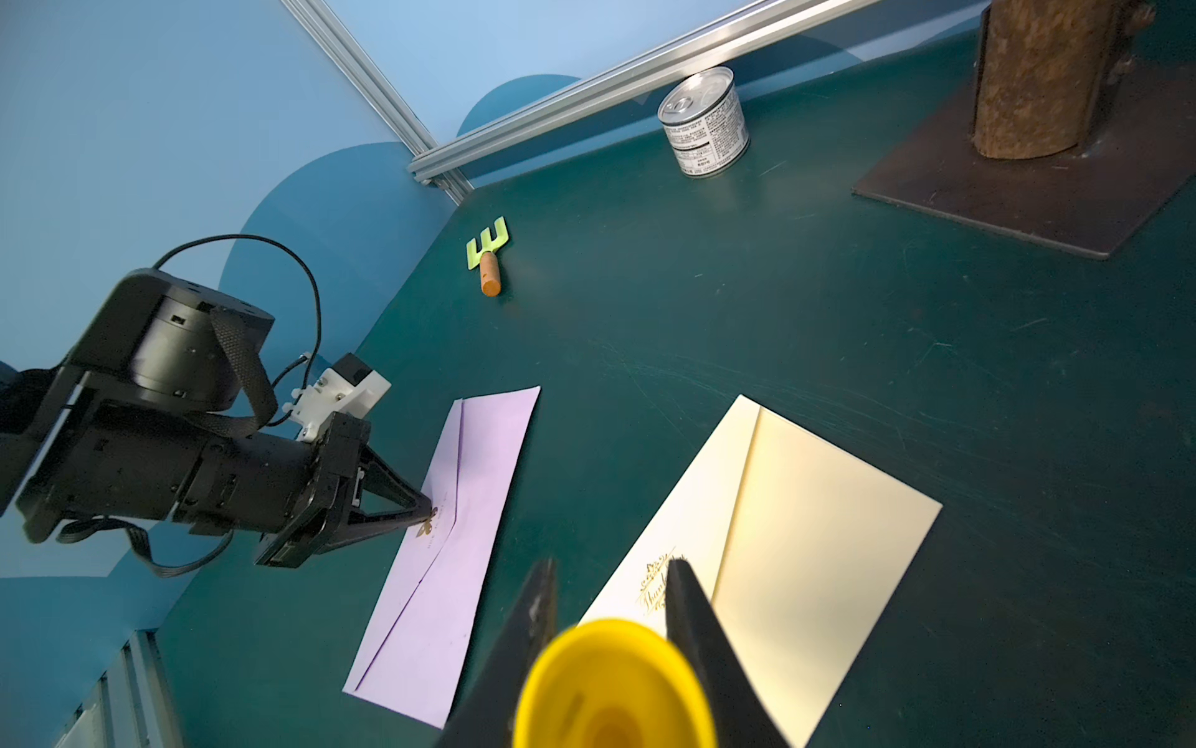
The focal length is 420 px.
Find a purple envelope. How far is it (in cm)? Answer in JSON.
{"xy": [466, 519], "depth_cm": 33.7}
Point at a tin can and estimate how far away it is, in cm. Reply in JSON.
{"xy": [706, 123], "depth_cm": 40.8}
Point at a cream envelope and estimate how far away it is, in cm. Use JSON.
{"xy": [809, 532], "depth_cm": 21.4}
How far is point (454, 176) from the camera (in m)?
0.768
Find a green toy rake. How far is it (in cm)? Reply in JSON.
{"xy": [489, 255], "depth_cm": 56.7}
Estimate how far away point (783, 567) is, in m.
0.211
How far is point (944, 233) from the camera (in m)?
0.272
